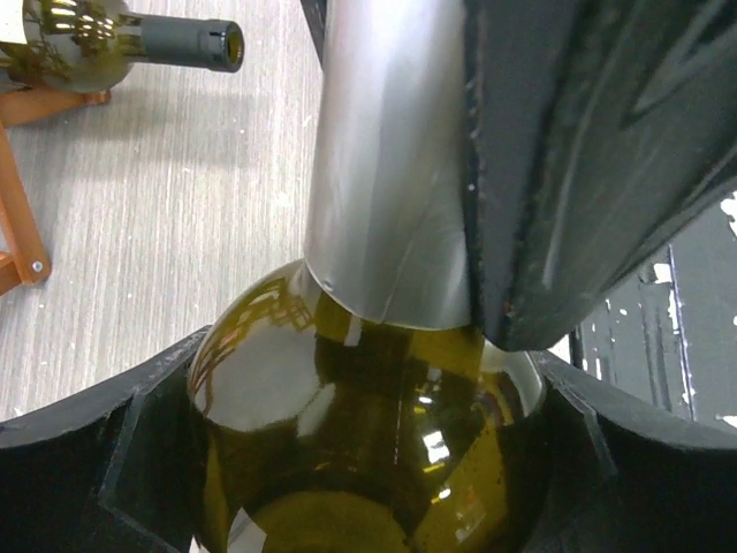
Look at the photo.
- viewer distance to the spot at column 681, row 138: 0.043 m
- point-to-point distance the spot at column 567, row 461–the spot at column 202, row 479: 0.069 m
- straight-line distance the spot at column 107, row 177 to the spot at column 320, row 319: 0.372 m
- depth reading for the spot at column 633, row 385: 0.305 m
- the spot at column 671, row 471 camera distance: 0.061 m
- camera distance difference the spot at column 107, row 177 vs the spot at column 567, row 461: 0.291 m
